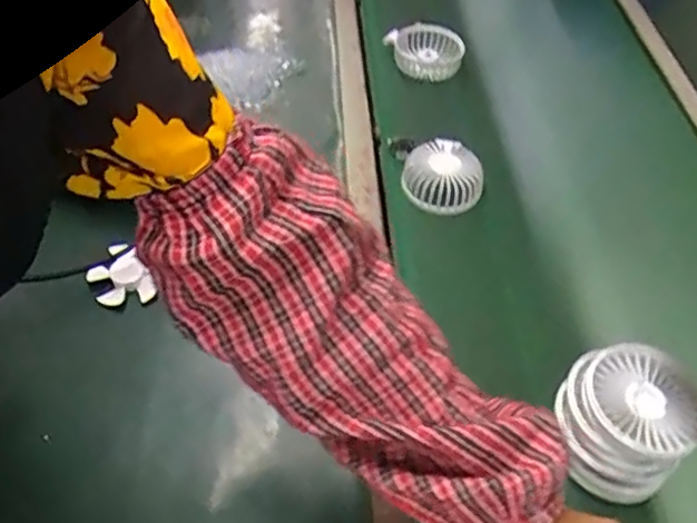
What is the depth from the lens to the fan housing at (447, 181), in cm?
77.3
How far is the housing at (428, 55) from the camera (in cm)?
94.7
